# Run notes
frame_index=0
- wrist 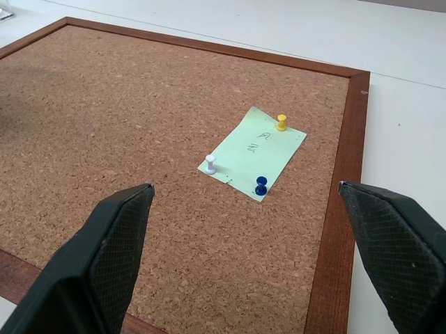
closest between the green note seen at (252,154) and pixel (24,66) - The green note seen at (252,154).
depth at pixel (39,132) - 21.6 cm.
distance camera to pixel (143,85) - 26.1 cm.
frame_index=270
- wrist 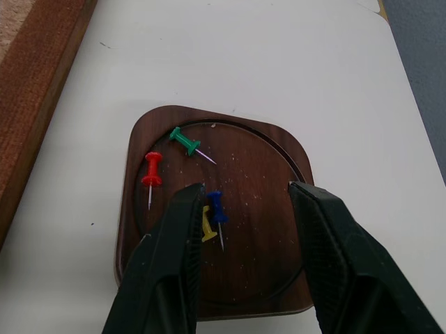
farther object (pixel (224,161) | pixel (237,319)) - Pixel (224,161).
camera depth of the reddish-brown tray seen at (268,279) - 11.1 cm.
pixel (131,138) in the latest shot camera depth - 11.3 cm.
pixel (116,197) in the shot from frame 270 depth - 11.2 cm.
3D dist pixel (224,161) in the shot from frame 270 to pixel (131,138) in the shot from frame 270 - 4.3 cm.
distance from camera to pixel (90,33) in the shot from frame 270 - 14.1 cm.
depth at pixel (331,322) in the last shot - 6.5 cm.
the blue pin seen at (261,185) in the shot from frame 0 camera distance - 16.8 cm.
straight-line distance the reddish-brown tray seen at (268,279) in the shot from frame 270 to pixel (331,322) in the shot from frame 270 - 4.7 cm.
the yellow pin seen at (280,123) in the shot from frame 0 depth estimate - 21.3 cm.
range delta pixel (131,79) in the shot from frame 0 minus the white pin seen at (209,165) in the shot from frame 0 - 8.2 cm.
